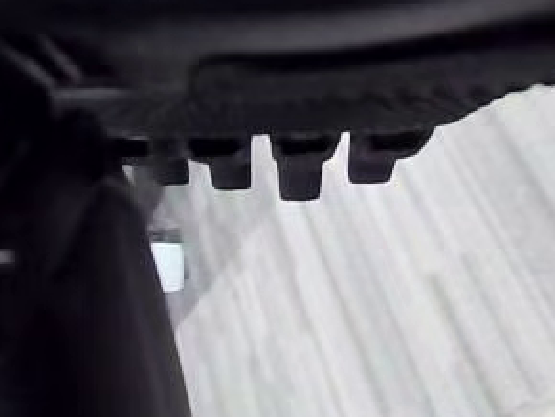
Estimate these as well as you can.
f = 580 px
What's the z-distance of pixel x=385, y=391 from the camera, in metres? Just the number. 1.098
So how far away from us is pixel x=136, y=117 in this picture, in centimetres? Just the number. 6.9
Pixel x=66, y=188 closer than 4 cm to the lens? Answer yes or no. no
